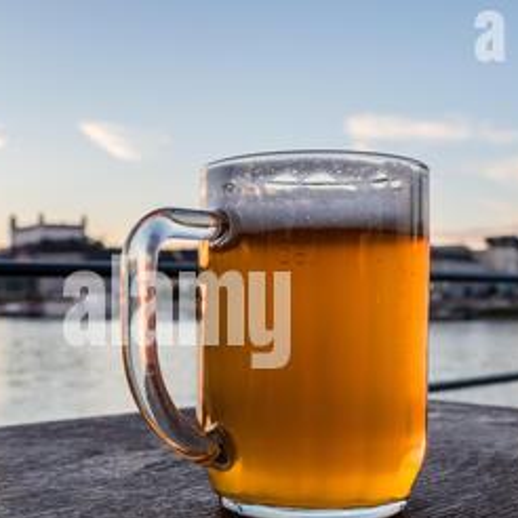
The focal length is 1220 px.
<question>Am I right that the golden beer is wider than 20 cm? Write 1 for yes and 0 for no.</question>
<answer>0</answer>
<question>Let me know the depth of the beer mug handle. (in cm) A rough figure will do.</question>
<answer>47</answer>
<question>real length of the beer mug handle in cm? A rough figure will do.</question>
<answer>9</answer>
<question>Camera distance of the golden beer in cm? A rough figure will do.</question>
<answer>49</answer>
